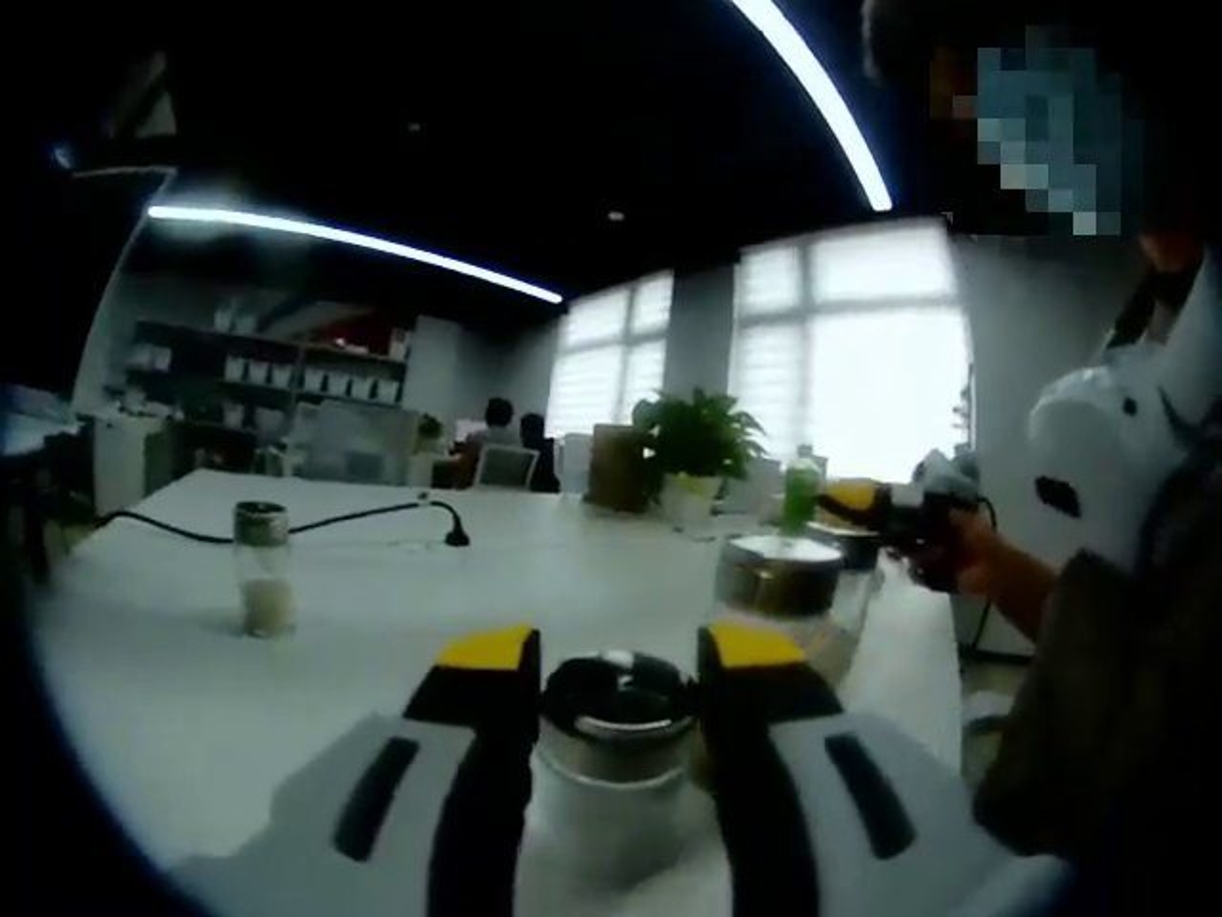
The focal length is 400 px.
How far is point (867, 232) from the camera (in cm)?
210.7
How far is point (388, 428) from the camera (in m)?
1.361
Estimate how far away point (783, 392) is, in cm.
255.8
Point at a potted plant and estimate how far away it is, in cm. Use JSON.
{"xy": [701, 444], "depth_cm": 103.1}
